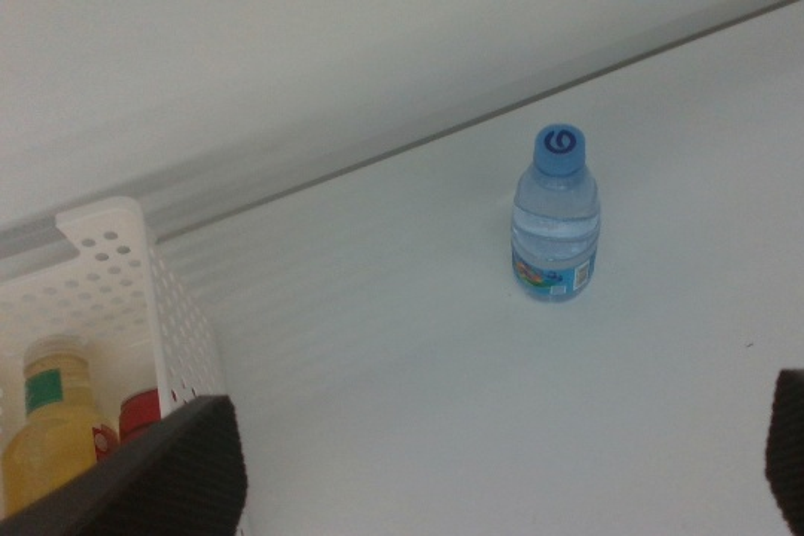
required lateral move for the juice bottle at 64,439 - left
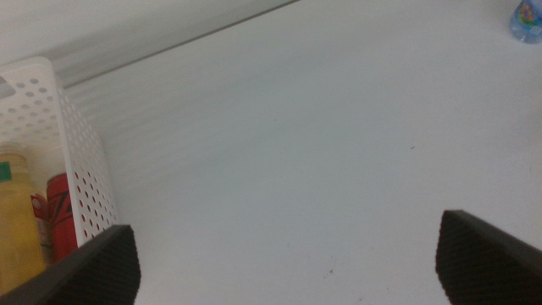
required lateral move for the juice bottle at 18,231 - left
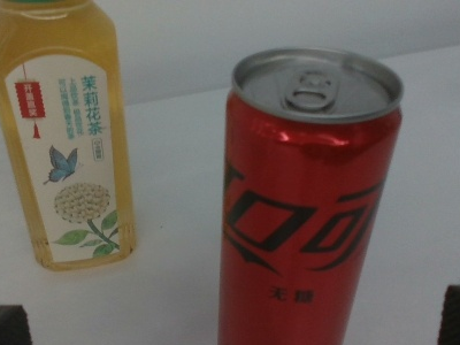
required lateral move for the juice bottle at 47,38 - left
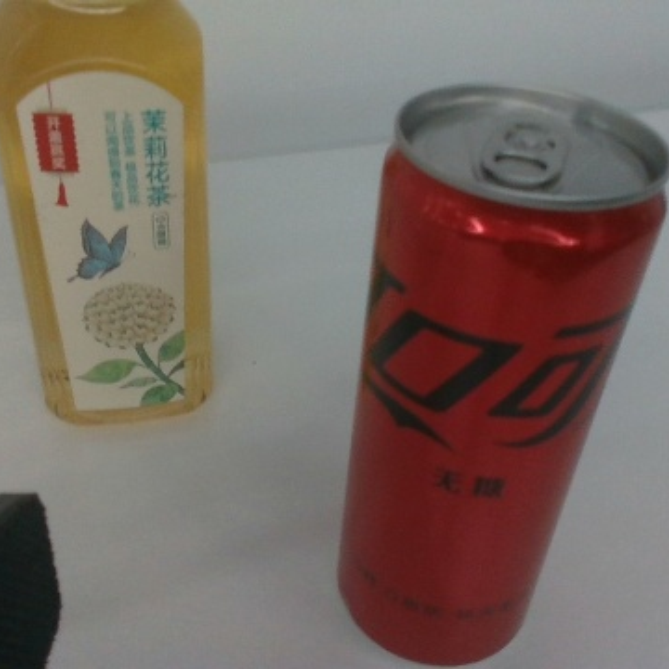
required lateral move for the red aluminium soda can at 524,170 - right
